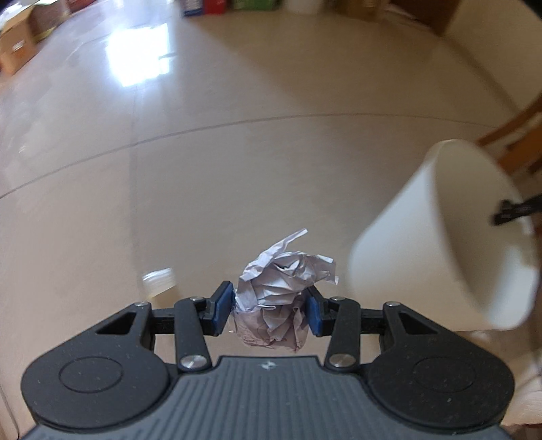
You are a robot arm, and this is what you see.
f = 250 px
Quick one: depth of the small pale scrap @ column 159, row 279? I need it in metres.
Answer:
0.381 m
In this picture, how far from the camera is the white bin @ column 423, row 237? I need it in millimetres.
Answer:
209 mm
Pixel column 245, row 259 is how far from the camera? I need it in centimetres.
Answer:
42.9 cm
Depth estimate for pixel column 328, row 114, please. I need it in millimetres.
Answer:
609 mm
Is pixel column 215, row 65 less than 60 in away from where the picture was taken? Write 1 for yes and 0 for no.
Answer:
1
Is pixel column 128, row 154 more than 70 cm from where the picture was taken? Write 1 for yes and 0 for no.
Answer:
0
